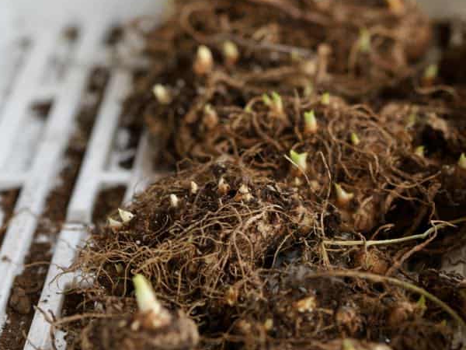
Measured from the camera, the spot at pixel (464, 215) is 55.0cm away.
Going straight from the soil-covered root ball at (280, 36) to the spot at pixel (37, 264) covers 16.4cm.
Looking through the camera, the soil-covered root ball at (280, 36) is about 63.4cm away.
